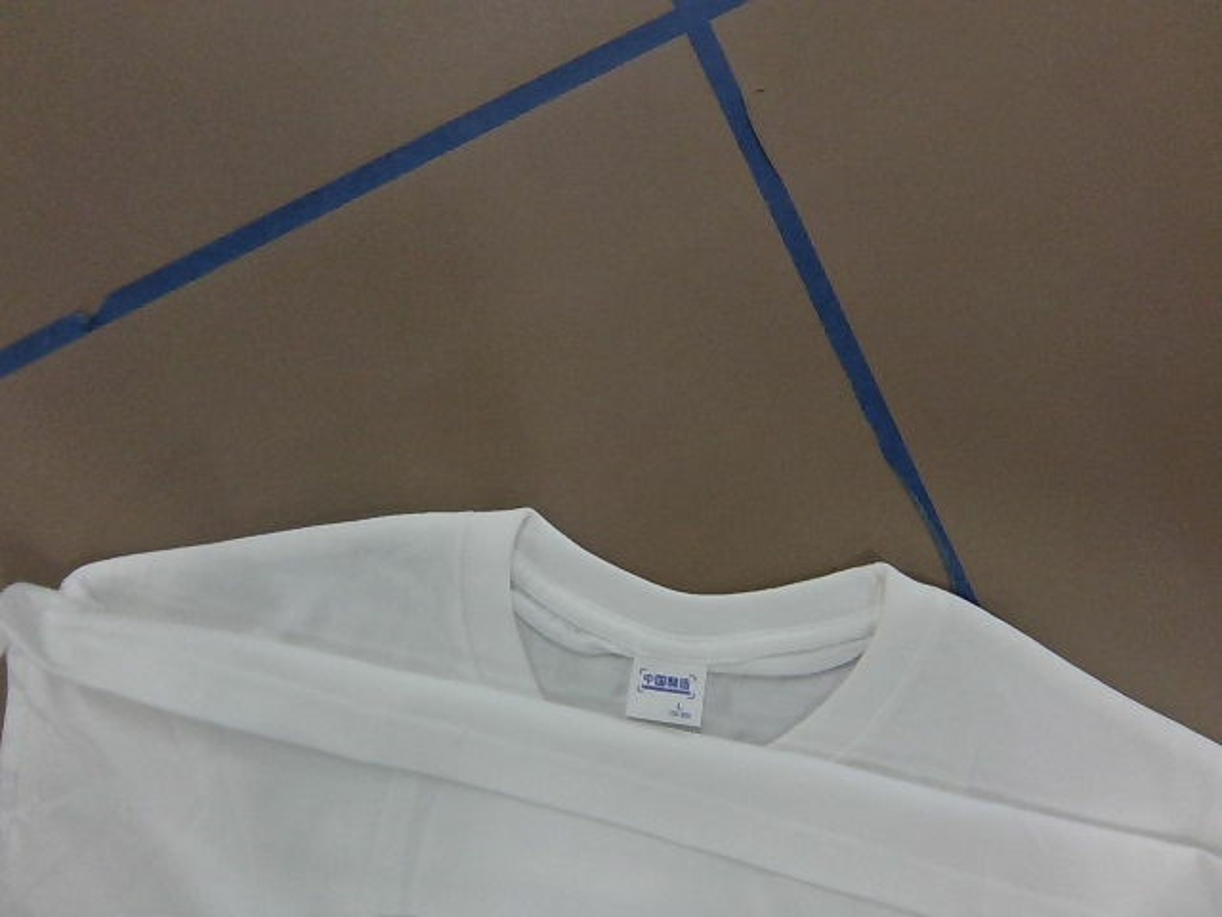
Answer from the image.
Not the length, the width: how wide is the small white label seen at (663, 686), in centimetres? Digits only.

3.1

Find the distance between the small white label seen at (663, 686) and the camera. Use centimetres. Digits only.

35.6

